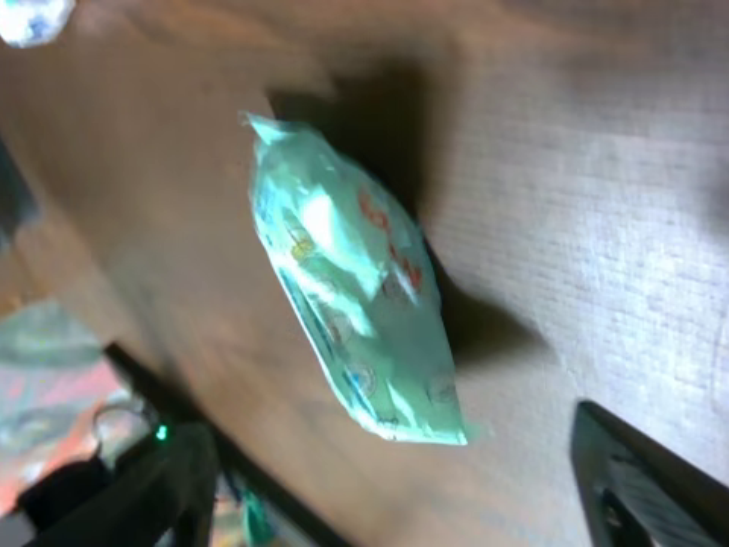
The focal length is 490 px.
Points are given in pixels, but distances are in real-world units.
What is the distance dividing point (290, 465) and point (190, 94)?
297 millimetres

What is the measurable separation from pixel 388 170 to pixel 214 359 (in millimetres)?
283

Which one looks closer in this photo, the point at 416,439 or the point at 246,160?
the point at 416,439

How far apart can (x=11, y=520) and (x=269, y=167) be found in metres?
0.51

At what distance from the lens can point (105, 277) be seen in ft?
1.64

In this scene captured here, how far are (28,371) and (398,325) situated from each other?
41.90 inches

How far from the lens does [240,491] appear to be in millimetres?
488

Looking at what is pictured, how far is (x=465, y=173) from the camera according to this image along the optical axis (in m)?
0.13

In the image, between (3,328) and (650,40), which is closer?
(650,40)

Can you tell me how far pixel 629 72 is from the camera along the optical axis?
94mm

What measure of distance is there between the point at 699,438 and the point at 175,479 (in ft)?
0.42

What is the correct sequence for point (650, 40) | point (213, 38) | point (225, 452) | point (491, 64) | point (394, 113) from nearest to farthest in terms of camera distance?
point (650, 40) < point (491, 64) < point (394, 113) < point (213, 38) < point (225, 452)

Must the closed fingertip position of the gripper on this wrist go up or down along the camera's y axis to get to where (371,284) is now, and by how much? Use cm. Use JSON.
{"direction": "up", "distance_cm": 3.1}

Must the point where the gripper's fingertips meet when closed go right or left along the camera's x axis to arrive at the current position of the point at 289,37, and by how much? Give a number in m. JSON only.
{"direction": "left", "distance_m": 0.026}

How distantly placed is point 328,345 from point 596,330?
0.08m

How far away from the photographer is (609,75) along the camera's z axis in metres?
0.10

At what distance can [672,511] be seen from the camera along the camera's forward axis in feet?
0.20

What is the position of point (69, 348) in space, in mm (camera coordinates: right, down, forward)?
(-599, 153, 1011)

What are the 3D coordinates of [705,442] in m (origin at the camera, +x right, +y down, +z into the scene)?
(0.089, 0.044, 0.125)

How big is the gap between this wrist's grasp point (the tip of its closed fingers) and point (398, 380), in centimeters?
5.7

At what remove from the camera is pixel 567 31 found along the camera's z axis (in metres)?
0.10

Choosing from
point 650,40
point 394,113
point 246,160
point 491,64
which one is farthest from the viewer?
point 246,160

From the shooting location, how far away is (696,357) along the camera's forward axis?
115 mm

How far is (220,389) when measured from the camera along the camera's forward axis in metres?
0.42

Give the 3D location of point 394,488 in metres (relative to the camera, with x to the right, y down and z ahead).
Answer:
(0.017, 0.122, 0.278)

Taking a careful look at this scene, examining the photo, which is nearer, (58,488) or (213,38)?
(213,38)

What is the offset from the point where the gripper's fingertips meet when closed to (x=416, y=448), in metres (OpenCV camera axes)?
(0.023, 0.050, 0.141)
